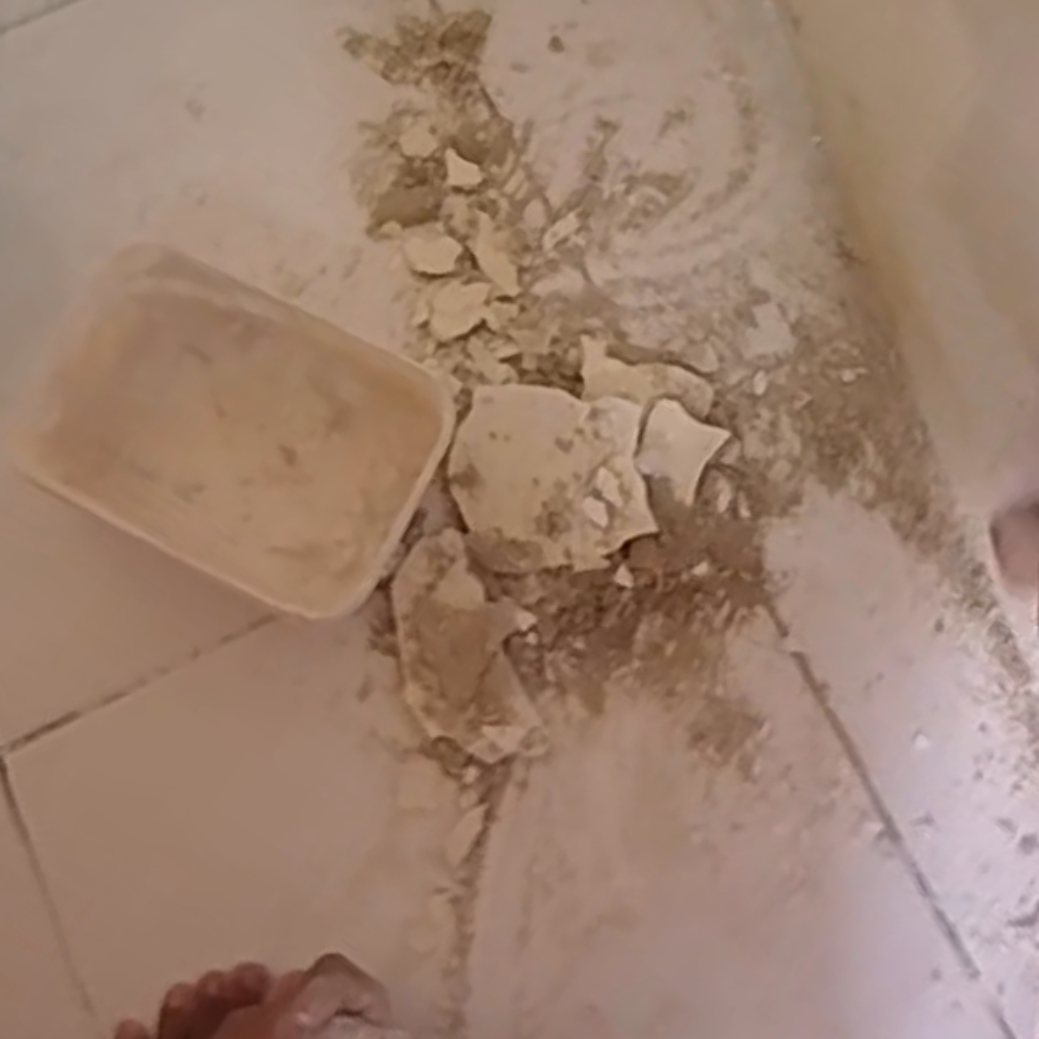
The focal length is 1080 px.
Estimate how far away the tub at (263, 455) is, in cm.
58.3
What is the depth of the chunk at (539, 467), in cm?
59.2
